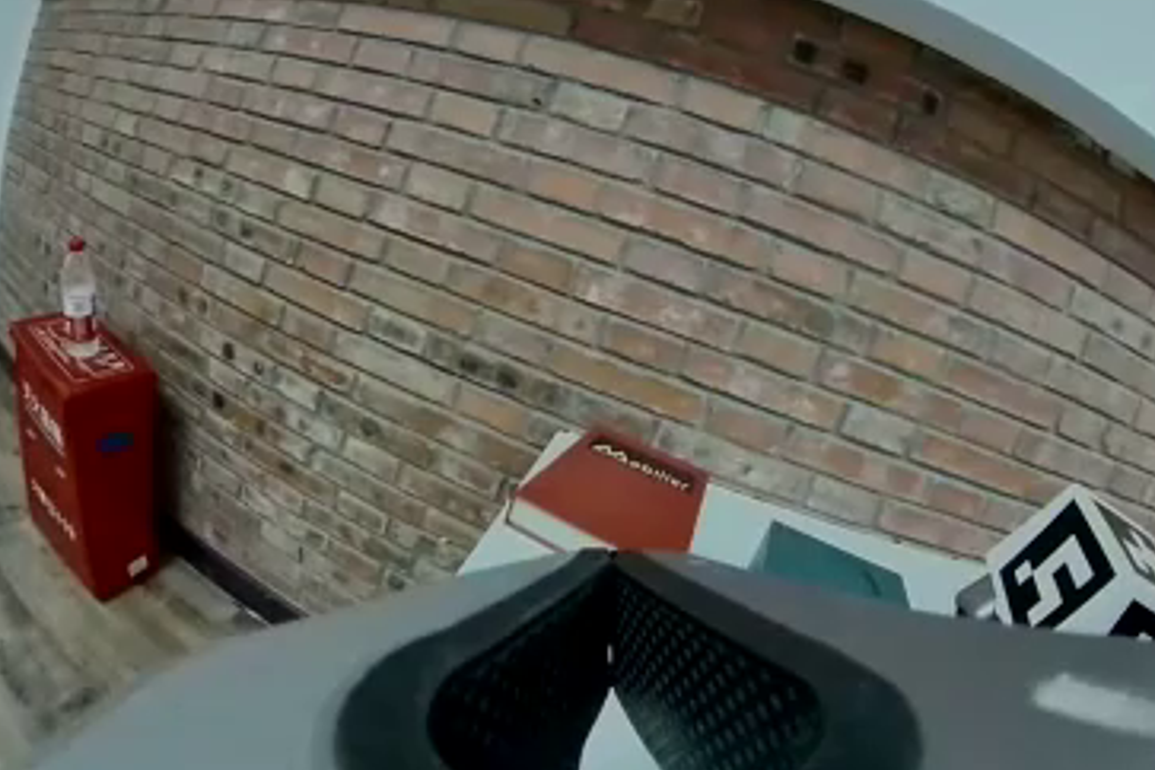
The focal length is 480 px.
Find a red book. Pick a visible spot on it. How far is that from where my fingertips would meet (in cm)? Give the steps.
Where the fingertips would meet: pixel (628, 544), depth ≈ 11.0 cm
Red book: pixel (615, 491), depth ≈ 49.2 cm
Forward = object depth − fingertip depth = 49.2 − 11.0 = 38.2 cm
Right of the fingertips ≈ 1.3 cm
Down from the fingertips ≈ 12.4 cm
Distance = √(forward² + right² + down²) = √(38.2² + 1.3² + 12.4²) = 40.2 cm
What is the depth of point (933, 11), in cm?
43.8
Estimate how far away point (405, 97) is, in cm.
68.3
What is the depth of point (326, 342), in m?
0.75
